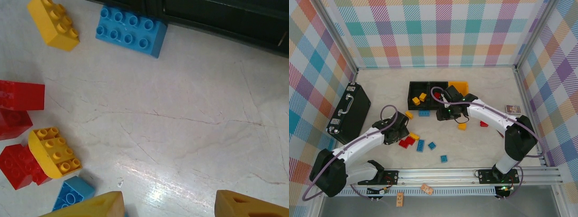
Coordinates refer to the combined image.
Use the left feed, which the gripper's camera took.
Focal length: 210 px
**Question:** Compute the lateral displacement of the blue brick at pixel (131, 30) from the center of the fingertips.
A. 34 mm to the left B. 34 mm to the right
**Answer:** A. 34 mm to the left

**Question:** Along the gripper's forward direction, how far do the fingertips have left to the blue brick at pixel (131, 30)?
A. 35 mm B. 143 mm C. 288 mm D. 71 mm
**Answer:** B. 143 mm

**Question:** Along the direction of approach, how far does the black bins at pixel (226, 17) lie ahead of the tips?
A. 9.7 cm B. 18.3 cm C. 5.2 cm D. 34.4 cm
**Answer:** A. 9.7 cm

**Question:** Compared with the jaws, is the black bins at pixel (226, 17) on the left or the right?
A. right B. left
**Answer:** A. right

